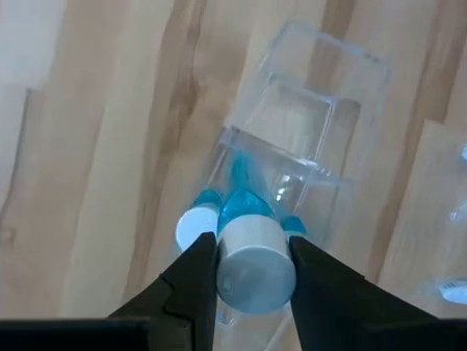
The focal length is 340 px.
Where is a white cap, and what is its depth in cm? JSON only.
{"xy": [255, 269], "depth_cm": 8.8}
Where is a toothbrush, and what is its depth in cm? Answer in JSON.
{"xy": [463, 292], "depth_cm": 26.1}
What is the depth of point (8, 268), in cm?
27.7
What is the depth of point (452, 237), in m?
0.264
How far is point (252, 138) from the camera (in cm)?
27.5
